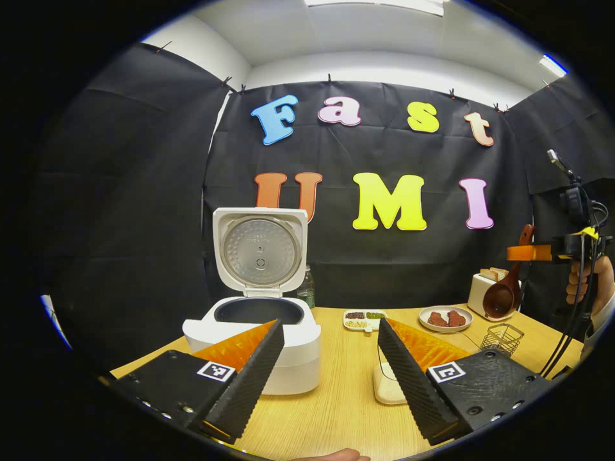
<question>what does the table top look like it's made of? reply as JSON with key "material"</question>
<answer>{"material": "wood"}</answer>
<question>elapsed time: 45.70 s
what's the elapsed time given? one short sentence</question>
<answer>The elapsed time is 45.70 s.</answer>
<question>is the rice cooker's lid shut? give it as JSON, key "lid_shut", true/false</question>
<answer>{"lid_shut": false}</answer>
<question>How much more distant from the viewpoint is the divided tray at pixel <364, 317> than pixel <237, 298>? Reply in plain English.</question>
<answer>Estimated 12.4cm.</answer>
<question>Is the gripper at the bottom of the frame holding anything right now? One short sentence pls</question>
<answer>No, there's nothing visible between its two black fingers.</answer>
